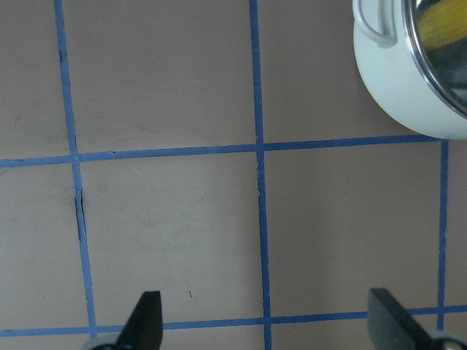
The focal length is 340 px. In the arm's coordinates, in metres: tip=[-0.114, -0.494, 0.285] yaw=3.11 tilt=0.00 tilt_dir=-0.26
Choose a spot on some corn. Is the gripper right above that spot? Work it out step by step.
Corn: at (443, 22)
Spot straight below the gripper: (245, 197)
Gap right in the image ≈ 0.196 m
Gap up in the image ≈ 0.189 m
Image right, in the arm's axes = (cos(yaw), sin(yaw)) = (cos(3.11), sin(3.11)) = (-1.000, 0.032)
Image up, in the arm's axes = (-sin(yaw), cos(yaw)) = (-0.032, -1.000)
Move = gap right × image right + gap up × image up = 0.196 × (-1.000, 0.032) + 0.189 × (-0.032, -1.000) = (-0.202, -0.183) m
Goal = tip + move = (-0.114, -0.494) + (-0.202, -0.183) = (-0.316, -0.677) m
Length of the move = √((-0.202)² + (-0.183)²) = 0.273 m
Lined up (within 0.02 m)? 0.273 ≥ 0.02, so no
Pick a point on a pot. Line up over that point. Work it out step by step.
Pot: at (411, 41)
Spot straight below the gripper: (245, 197)
Gap right in the image ≈ 0.140 m
Gap up in the image ≈ 0.158 m
Image right, in the arm's axes = (cos(yaw), sin(yaw)) = (cos(3.11), sin(3.11)) = (-1.000, 0.032)
Image up, in the arm's axes = (-sin(yaw), cos(yaw)) = (-0.032, -1.000)
Move = gap right × image right + gap up × image up = 0.140 × (-1.000, 0.032) + 0.158 × (-0.032, -1.000) = (-0.145, -0.154) m
Goal = tip + move = (-0.114, -0.494) + (-0.145, -0.154) = (-0.259, -0.648) m
Length of the move = √((-0.145)² + (-0.154)²) = 0.212 m
Lined up before the move (within 0.02 m)? 0.212 ≥ 0.02, so no
